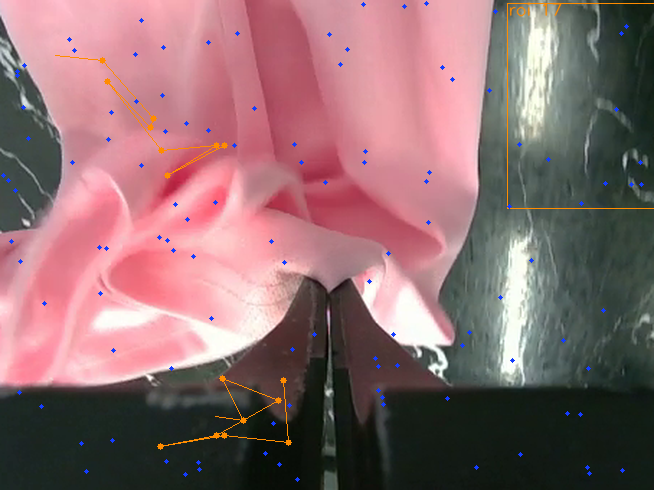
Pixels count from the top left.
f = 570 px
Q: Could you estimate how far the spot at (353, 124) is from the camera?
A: I'd say 19.6cm.
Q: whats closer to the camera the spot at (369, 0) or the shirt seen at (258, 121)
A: The spot at (369, 0) sits closer.
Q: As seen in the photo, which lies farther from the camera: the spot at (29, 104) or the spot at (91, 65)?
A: The spot at (29, 104) is the farther one.
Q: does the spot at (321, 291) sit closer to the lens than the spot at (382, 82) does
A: yes
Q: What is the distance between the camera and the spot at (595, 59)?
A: The spot at (595, 59) sits about 17.9cm away.
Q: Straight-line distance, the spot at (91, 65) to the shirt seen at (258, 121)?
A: About 8.1cm apart.
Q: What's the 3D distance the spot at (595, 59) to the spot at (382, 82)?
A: My estimate is 7.0cm.
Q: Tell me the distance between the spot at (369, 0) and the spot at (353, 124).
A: Roughly 4.2cm in a straight line.
